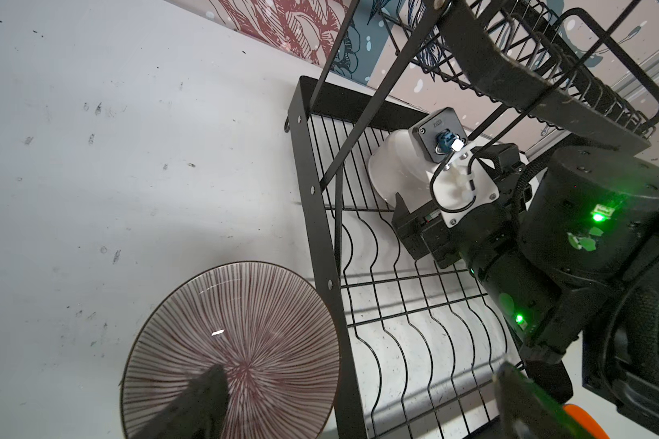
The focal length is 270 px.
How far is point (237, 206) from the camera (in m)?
0.300
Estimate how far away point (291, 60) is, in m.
0.466
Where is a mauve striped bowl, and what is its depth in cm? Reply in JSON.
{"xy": [246, 318], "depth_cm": 20.3}
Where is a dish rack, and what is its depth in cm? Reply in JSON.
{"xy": [425, 338], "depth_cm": 31.6}
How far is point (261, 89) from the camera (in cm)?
40.0
